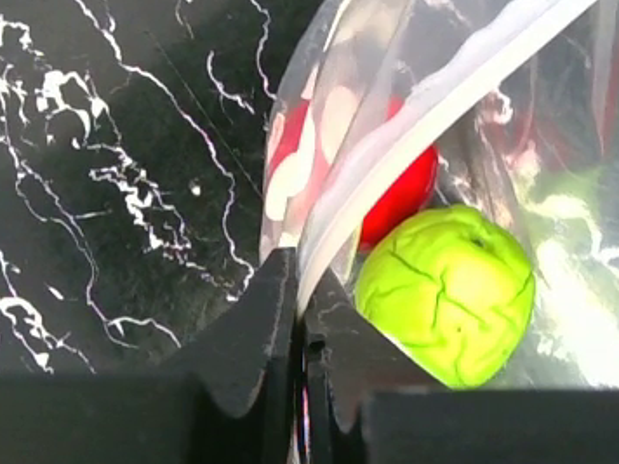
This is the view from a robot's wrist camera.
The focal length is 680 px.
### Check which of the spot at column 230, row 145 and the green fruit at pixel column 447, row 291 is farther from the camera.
spot at column 230, row 145

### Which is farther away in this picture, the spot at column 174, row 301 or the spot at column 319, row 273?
spot at column 174, row 301

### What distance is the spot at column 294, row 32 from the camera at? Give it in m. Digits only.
0.351

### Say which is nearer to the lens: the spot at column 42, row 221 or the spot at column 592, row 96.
spot at column 592, row 96

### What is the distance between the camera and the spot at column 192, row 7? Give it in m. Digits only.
0.359

